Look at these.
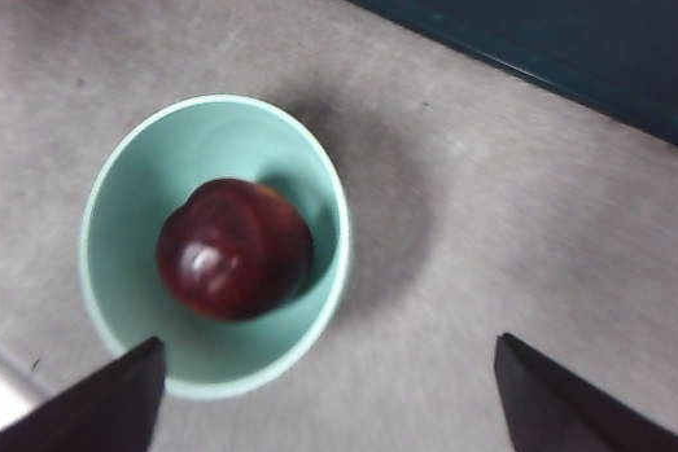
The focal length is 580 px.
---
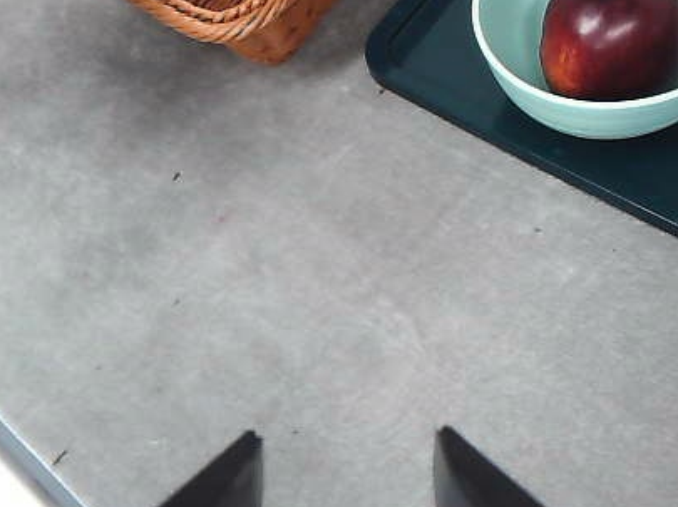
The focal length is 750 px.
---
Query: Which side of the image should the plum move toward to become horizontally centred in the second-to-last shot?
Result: right
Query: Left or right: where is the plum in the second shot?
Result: right
